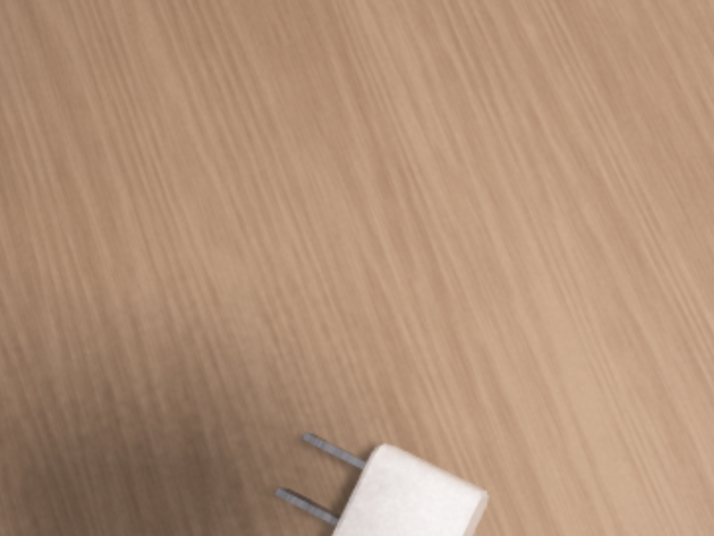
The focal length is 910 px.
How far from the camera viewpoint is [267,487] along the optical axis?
0.661ft

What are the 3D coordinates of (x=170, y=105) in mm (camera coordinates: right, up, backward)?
(-45, 39, -232)

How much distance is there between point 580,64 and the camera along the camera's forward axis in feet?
0.68

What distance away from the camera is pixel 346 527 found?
0.18m

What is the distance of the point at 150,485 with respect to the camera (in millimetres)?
209

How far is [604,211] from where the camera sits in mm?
196

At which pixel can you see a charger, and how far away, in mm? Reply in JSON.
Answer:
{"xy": [401, 521], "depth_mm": 175}

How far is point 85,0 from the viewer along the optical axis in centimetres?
24.6

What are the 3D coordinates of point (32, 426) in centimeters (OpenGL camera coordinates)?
(-7.6, -3.8, -22.1)

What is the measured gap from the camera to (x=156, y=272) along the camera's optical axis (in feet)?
0.73

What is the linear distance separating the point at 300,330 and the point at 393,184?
39 millimetres

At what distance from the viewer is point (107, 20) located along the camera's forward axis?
0.24m
